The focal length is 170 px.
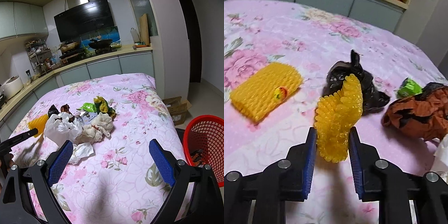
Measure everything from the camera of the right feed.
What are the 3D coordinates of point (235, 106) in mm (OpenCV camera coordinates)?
(-101, -3, 148)

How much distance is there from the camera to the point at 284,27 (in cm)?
28.3

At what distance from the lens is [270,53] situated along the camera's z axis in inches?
8.65

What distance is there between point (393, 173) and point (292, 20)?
34.9cm

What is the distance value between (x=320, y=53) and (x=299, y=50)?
3.5 cm

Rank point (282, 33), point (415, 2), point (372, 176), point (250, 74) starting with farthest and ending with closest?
1. point (415, 2)
2. point (282, 33)
3. point (250, 74)
4. point (372, 176)

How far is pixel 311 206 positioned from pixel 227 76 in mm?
166

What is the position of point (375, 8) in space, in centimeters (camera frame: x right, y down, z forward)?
(27.0, -67.6, 94.3)

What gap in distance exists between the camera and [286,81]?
172 millimetres

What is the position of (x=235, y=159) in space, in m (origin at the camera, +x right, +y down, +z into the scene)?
(-0.082, 0.041, 0.118)

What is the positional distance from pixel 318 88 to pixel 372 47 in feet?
0.676

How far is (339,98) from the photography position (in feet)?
0.394

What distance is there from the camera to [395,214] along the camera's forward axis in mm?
51

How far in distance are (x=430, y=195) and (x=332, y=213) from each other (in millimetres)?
85

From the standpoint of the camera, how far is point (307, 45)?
0.868ft

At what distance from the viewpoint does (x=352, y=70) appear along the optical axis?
0.173 m

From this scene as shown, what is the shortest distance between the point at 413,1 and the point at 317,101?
1.135 meters

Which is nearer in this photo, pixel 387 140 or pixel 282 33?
pixel 387 140

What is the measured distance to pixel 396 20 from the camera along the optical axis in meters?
1.020

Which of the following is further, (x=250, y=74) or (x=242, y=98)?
(x=250, y=74)

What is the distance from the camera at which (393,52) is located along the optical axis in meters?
0.367

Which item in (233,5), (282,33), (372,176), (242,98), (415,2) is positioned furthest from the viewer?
(415,2)

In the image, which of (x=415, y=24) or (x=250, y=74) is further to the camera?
(x=415, y=24)
